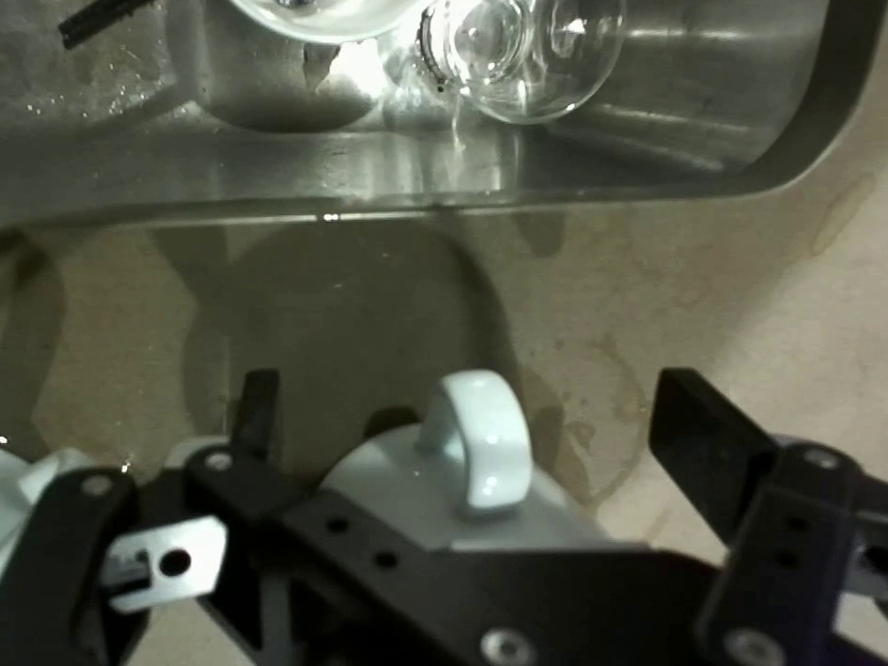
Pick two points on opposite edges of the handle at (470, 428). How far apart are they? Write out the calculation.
Physical span ≈ 3.2 cm
Opposite edges: (463, 372), (481, 511)
Span in pixels = √((481 - 463)² + (511 - 372)²) = 140 px
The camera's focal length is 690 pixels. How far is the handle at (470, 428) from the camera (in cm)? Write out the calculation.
Distance from the camera = focal length · physical span / span in pixels = 690 · 3.2 / 140 = 15.8 cm
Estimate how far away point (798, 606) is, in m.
0.075
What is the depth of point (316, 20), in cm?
29.2
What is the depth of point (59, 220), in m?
0.172
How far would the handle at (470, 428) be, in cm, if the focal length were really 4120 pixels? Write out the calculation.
Distance from the camera = focal length · physical span / span in pixels = 4120 · 3.2 / 140 = 94.2 cm
